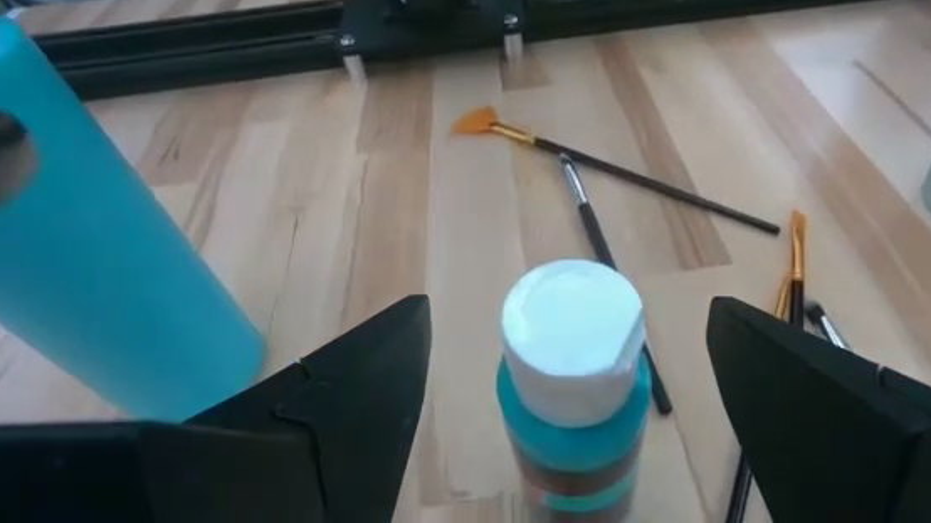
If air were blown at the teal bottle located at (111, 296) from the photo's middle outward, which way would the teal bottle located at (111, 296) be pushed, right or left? Left.
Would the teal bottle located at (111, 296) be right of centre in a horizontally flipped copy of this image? Yes.
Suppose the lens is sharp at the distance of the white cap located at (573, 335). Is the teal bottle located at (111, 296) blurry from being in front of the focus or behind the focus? Behind the focus.
